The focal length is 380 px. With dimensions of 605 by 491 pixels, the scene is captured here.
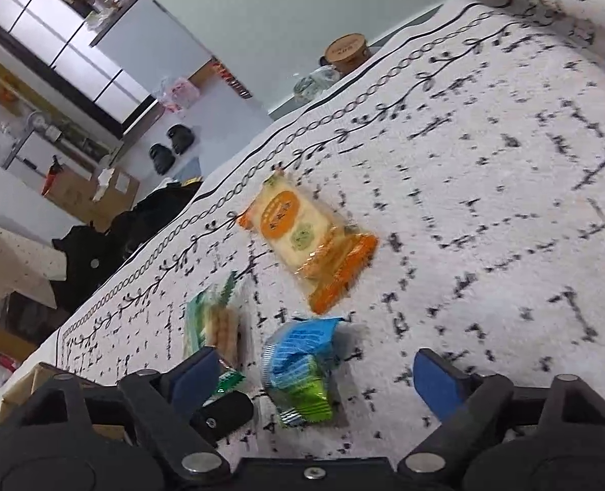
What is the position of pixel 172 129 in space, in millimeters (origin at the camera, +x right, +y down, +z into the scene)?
(-629, -565, 1707)

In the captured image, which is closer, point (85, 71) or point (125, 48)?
point (125, 48)

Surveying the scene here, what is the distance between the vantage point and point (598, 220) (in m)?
0.117

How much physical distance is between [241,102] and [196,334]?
1555 millimetres

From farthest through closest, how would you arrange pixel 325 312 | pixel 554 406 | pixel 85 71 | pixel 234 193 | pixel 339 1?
1. pixel 85 71
2. pixel 339 1
3. pixel 234 193
4. pixel 325 312
5. pixel 554 406

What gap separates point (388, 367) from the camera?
155 millimetres

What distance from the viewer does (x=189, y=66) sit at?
2101 mm

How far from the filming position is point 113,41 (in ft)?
6.087

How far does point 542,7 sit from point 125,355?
429mm

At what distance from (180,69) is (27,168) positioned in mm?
1235

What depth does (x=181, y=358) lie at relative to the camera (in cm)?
25.2

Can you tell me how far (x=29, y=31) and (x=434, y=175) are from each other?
3.206 meters

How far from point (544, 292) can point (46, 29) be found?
3202mm

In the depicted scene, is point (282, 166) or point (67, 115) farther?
point (67, 115)

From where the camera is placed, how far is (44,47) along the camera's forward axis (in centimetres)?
210.4

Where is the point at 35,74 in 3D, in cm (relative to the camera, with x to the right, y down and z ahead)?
(-208.4, -135.8, 219.2)

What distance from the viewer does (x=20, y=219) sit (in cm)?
132.4

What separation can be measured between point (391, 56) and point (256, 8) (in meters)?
0.930

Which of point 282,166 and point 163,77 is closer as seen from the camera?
point 282,166

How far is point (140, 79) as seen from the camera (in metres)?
2.081

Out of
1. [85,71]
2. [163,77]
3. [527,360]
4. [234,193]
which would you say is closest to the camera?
[527,360]

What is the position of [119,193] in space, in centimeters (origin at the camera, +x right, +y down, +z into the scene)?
(-91.6, -26.6, 173.3)

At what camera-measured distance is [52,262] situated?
3.105 feet
